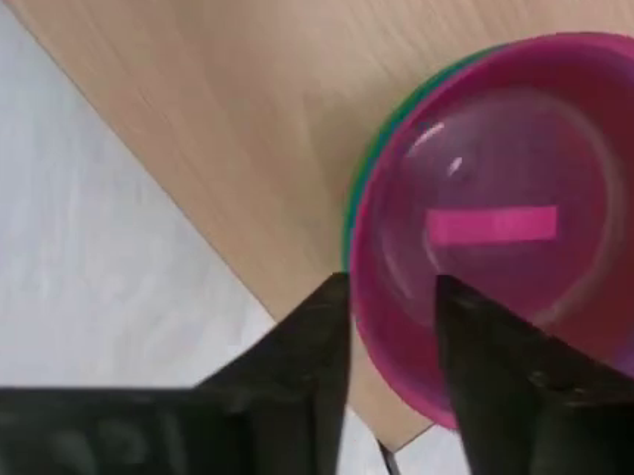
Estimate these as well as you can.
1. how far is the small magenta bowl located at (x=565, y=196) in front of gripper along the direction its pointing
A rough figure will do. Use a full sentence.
The approach-axis offset between the TCP and the small magenta bowl located at (x=565, y=196) is 0.05 metres.
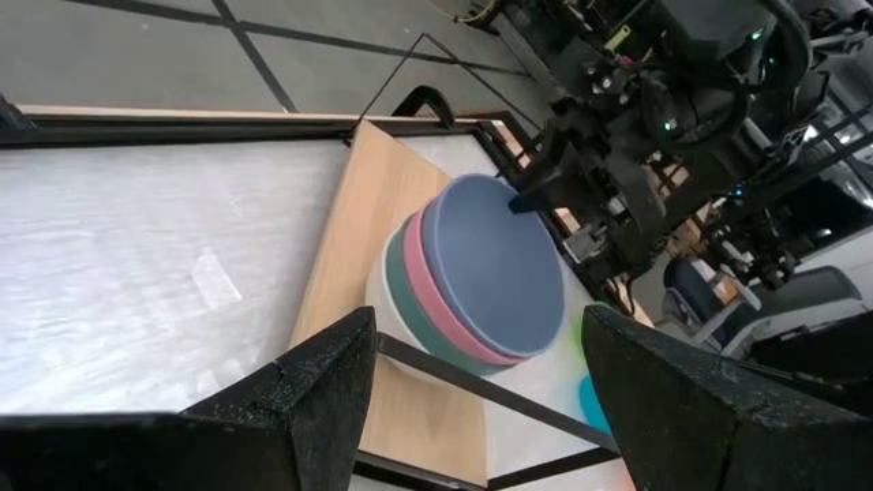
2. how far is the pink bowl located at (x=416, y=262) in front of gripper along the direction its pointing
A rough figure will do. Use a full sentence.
The approach-axis offset between the TCP and the pink bowl located at (x=416, y=262) is 0.19 metres.
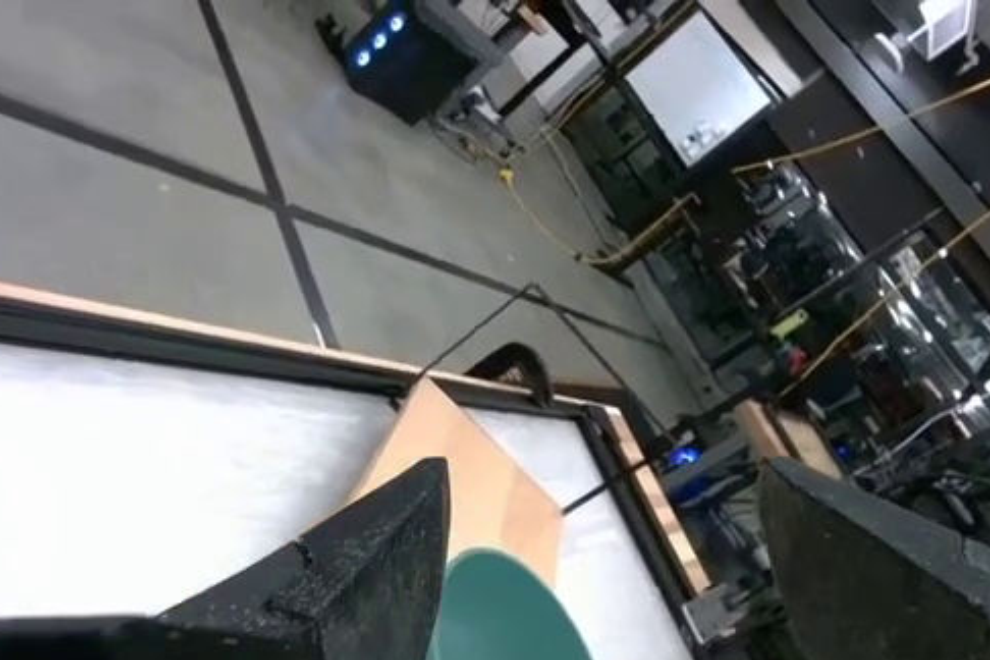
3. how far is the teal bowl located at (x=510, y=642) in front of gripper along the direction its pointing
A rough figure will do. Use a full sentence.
The approach-axis offset between the TCP and the teal bowl located at (x=510, y=642) is 0.21 metres.
